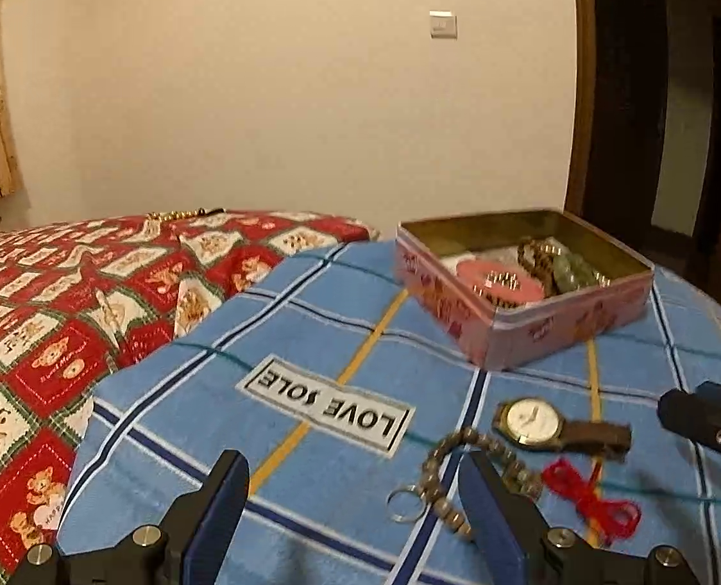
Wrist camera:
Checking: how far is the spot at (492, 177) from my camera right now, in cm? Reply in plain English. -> Looking through the camera, the spot at (492, 177) is about 127.3 centimetres away.
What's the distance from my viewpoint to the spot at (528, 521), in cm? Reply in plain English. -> The depth of the spot at (528, 521) is 7.3 centimetres.
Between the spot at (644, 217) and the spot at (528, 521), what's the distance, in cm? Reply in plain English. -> The direct distance between the spot at (644, 217) and the spot at (528, 521) works out to 325.4 centimetres.
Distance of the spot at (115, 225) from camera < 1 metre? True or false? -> True
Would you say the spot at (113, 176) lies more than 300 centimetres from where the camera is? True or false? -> False
